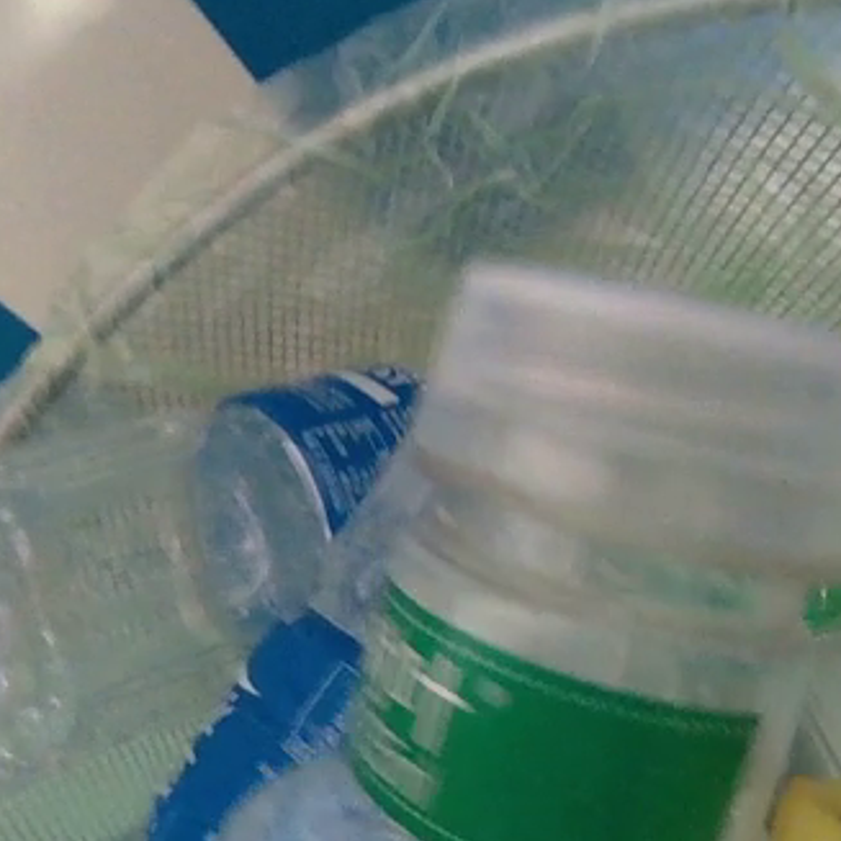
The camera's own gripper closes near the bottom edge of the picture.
For this image, determine the depth of the deeper green label at pixel x=585, y=793.
approx. 10.8 cm
How far should the hand move laterally to line up with the deeper green label at pixel x=585, y=793?
2.8 cm right
